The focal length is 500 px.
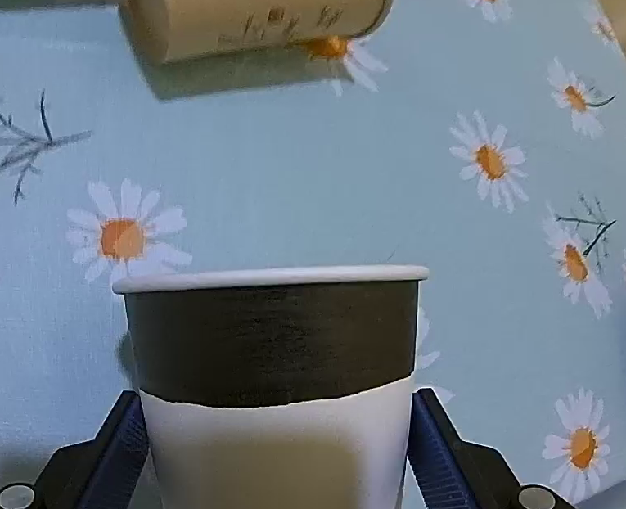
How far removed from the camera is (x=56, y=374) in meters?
0.135

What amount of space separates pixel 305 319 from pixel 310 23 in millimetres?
132

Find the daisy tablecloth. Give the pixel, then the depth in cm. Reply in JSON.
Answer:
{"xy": [279, 152], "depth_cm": 19.1}

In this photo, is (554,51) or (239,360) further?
(554,51)

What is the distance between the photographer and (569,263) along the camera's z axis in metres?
0.252

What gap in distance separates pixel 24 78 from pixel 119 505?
149mm

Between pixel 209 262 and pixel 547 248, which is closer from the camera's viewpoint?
pixel 209 262

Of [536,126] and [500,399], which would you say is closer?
[500,399]

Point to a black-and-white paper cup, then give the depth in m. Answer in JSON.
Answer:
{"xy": [275, 447], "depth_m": 0.084}

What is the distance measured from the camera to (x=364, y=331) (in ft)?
0.290

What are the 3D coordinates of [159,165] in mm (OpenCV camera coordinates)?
(-53, -31, 169)

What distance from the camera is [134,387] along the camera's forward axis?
0.472ft

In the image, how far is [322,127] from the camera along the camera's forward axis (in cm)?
20.4

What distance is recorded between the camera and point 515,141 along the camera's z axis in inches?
10.28

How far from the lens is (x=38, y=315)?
0.450 ft

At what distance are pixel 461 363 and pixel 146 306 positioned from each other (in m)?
0.148

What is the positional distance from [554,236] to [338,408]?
8.34 inches

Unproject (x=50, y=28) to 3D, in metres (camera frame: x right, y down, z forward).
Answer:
(-0.101, -0.090, 0.164)

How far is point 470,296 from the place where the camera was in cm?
21.2
